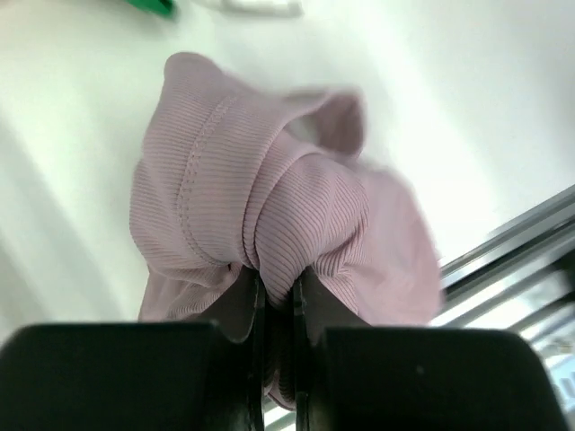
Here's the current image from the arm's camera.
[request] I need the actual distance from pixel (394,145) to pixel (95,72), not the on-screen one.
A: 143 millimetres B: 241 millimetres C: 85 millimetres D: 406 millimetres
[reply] B
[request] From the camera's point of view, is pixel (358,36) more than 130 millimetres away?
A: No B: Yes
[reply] B
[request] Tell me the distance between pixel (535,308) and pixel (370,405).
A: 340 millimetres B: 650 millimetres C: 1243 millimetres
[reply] A
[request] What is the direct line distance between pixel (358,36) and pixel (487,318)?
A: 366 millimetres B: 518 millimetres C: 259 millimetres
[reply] C
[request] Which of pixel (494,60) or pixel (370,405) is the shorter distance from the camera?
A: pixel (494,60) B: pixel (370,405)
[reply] B
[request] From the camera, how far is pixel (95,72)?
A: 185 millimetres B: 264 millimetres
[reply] B
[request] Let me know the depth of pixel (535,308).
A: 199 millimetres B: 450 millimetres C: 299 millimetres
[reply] C
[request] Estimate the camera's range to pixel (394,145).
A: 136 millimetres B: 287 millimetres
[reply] B
